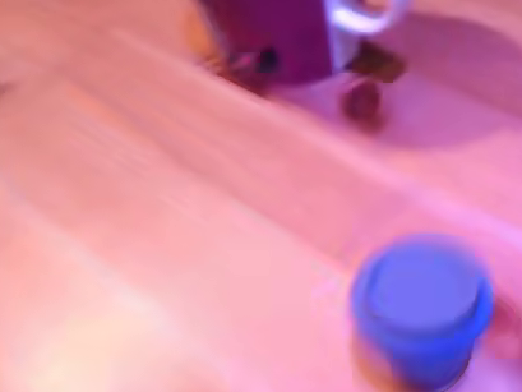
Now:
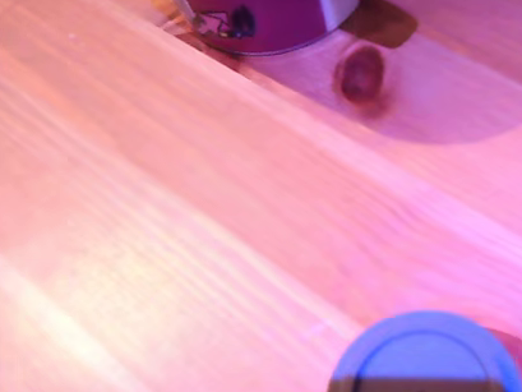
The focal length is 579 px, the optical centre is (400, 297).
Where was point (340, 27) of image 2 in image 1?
[345, 67]
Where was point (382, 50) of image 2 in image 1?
[379, 84]
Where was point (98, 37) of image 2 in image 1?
[148, 74]
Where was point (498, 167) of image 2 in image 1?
[471, 166]
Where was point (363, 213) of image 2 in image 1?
[364, 200]
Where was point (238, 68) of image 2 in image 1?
[266, 96]
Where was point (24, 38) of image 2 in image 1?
[84, 75]
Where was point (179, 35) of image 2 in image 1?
[218, 72]
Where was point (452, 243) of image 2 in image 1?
[435, 219]
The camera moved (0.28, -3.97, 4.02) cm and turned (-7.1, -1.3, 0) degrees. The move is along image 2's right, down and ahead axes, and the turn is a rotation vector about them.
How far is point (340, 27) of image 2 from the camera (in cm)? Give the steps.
In image 1: (345, 67)
Lens distortion: small
With the camera's turn undone = (345, 67) rotated by (7.1, 1.3, 0) degrees = (355, -20)
Parallax in y = -20 - 27 = -47 px
Pixels from centre = -20 - 297 = -317 px
Depth = (focal length * move down - pixels from centre * move ahead) / parallax = (579 * (-3.97) - (-317) * 4.02) / (-47) = (-2298.63 - (-1274.34)) / (-47) = -1024.29 / (-47) = 21.8 cm
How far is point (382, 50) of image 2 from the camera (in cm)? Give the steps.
In image 1: (379, 84)
Lens distortion: small
With the camera's turn undone = (379, 84) rotated by (7.1, 1.3, 0) degrees = (391, -2)
Parallax in y = -2 - 50 = -52 px
Pixels from centre = -2 - 297 = -299 px
Depth = (focal length * move down - pixels from centre * move ahead) / parallax = (579 * (-3.97) - (-299) * 4.02) / (-52) = (-2298.63 - (-1201.98)) / (-52) = -1096.65 / (-52) = 21.1 cm
